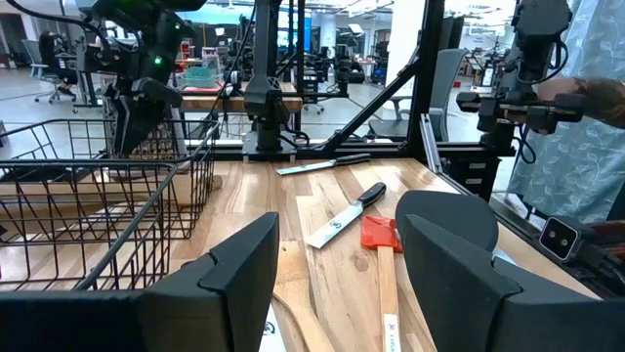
Q: Determine whether the white-bladed knife at pixel (330, 229) is within 45 cm of the end-effector fingertips.
A: yes
